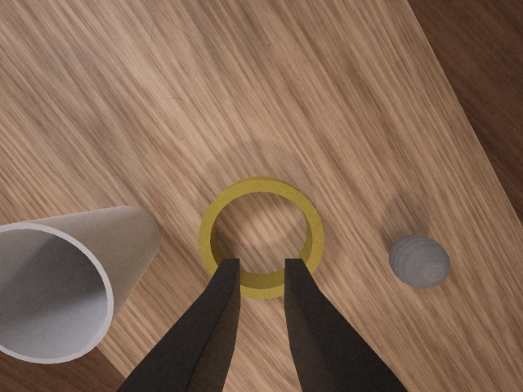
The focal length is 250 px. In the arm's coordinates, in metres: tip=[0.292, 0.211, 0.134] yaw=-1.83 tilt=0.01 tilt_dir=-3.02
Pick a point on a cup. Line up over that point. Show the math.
Cup: at (65, 281)
Where the gripper would land: (261, 221)
Error right in the image ≈ -0.134 m
Error up in the image ≈ -0.032 m
Image right, in the arm's axes = (cos(yaw), sin(yaw)) = (cos(-1.83), sin(-1.83)) = (-0.256, -0.967)
Image up, in the arm's axes = (-sin(yaw), cos(yaw)) = (0.967, -0.256)
Move = error right · image right + error up · image up = -0.134 · (-0.256, -0.967) + (-0.032) · (0.967, -0.256) = (0.003, 0.138) m
Target = tip + move = (0.292, 0.211) + (0.003, 0.138) = (0.295, 0.349) m
Length of the move = √(0.003² + 0.138²) = 0.138 m
Lined up already (within 0.02 m)? 0.138 ≥ 0.02, so no
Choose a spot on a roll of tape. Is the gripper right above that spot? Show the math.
Roll of tape: at (252, 280)
Where the gripper would land: (261, 221)
Error right in the image ≈ -0.007 m
Error up in the image ≈ -0.047 m
Image right, in the arm's axes = (cos(yaw), sin(yaw)) = (cos(-1.83), sin(-1.83)) = (-0.256, -0.967)
Image up, in the arm's axes = (-sin(yaw), cos(yaw)) = (0.967, -0.256)
Move = error right · image right + error up · image up = -0.007 · (-0.256, -0.967) + (-0.047) · (0.967, -0.256) = (-0.044, 0.019) m
Target = tip + move = (0.292, 0.211) + (-0.044, 0.019) = (0.248, 0.230) m
Length of the move = √((-0.044)² + 0.019²) = 0.048 m
Lined up (within 0.02 m)? 0.048 ≥ 0.02, so no
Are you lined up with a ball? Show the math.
Ball: at (419, 261)
Where the gripper would land: (261, 221)
Error right in the image ≈ 0.111 m
Error up in the image ≈ -0.020 m
Image right, in the arm's axes = (cos(yaw), sin(yaw)) = (cos(-1.83), sin(-1.83)) = (-0.256, -0.967)
Image up, in the arm's axes = (-sin(yaw), cos(yaw)) = (0.967, -0.256)
Move = error right · image right + error up · image up = 0.111 · (-0.256, -0.967) + (-0.020) · (0.967, -0.256) = (-0.048, -0.102) m
Target = tip + move = (0.292, 0.211) + (-0.048, -0.102) = (0.244, 0.109) m
Length of the move = √((-0.048)² + (-0.102)²) = 0.113 m
Lined up (within 0.02 m)? 0.113 ≥ 0.02, so no
